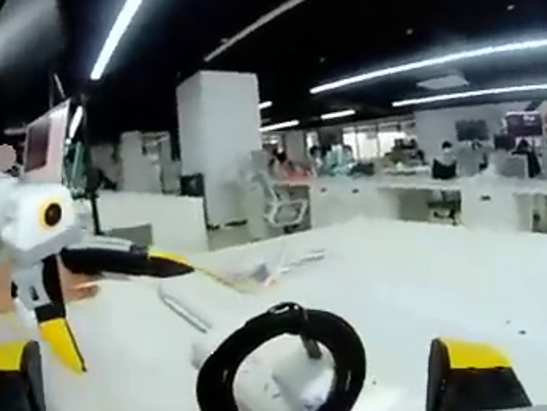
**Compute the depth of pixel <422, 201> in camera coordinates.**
About 297 centimeters.

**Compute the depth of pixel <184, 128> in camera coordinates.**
About 527 centimeters.

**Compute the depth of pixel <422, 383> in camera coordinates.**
About 26 centimeters.

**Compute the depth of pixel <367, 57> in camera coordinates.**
About 468 centimeters.

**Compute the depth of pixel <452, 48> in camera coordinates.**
About 386 centimeters.

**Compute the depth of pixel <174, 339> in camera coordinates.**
About 39 centimeters.

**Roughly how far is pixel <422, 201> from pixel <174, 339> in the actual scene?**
About 302 centimeters.

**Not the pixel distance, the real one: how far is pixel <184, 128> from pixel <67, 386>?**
About 536 centimeters.

